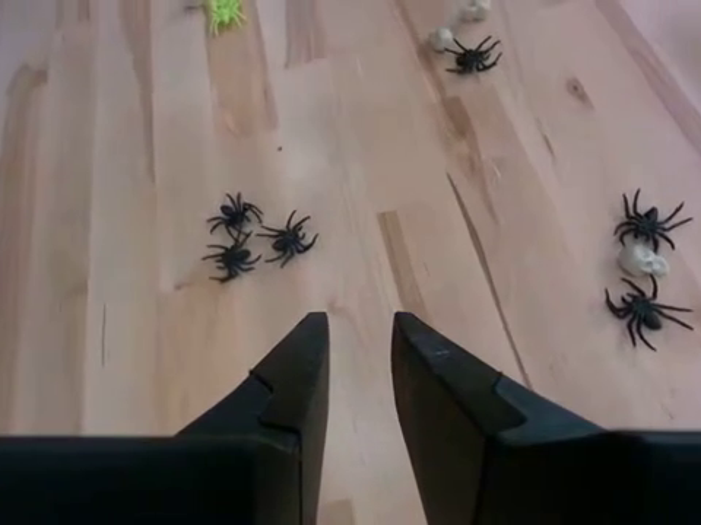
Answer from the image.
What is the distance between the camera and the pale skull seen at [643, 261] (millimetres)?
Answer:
The camera is 227 mm from the pale skull seen at [643, 261].
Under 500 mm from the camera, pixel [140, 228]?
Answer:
Yes.
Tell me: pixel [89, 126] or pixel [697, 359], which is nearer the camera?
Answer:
Pixel [697, 359], by the look of it.
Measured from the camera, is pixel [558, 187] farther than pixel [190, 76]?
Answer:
No.
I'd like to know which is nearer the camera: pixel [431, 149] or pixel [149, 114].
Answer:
Pixel [431, 149] is closest.
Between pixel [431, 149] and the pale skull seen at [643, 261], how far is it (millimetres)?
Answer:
About 120 mm.
